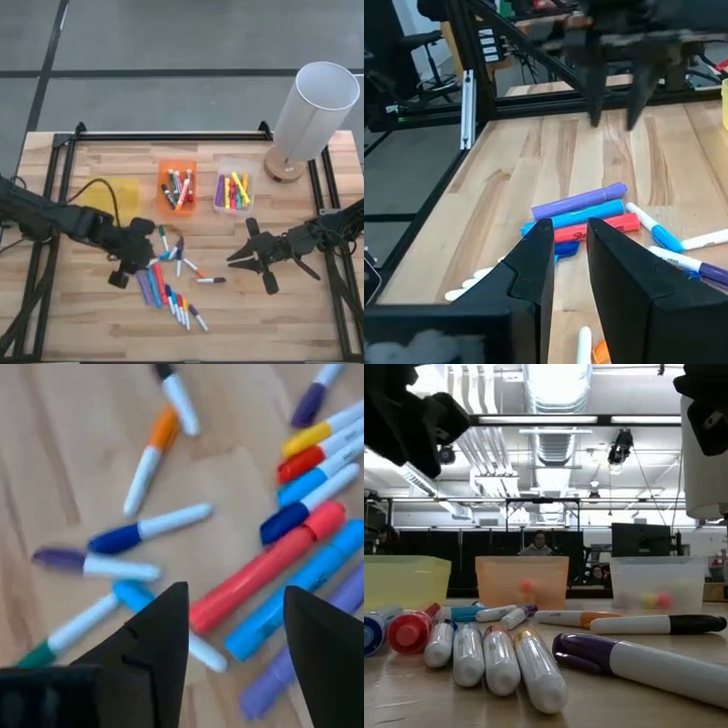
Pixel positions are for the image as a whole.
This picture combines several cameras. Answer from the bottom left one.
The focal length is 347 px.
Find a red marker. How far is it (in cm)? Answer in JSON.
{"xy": [268, 564], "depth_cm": 22.1}
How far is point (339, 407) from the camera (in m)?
0.265
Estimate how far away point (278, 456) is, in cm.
25.6
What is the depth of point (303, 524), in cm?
23.2
